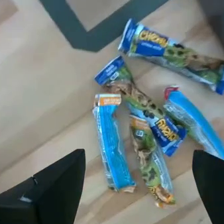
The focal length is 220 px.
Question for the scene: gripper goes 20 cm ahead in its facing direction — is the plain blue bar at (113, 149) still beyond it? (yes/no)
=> no
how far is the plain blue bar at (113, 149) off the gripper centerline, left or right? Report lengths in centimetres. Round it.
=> left: 2
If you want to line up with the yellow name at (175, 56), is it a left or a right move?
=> right
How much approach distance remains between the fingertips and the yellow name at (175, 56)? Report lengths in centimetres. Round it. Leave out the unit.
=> 15
